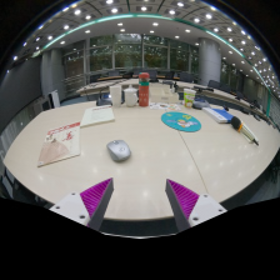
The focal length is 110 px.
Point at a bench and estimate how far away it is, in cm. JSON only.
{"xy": [163, 156], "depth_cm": 33.6}
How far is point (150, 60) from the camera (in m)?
4.284
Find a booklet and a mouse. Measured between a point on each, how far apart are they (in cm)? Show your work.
Booklet: pixel (59, 144), depth ≈ 37.0 cm
Mouse: pixel (119, 150), depth ≈ 31.8 cm
Difference across the image ≈ 28.2 cm
Depth difference = 37.0 − 31.8 = 5.2 cm
Straight-line distance = √(difference across the image² + depth difference²) = √(28.2² + 5.2²) = 28.7 cm
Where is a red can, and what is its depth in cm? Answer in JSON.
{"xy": [144, 90], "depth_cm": 62.9}
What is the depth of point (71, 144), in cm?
37.7
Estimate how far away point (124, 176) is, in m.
0.276
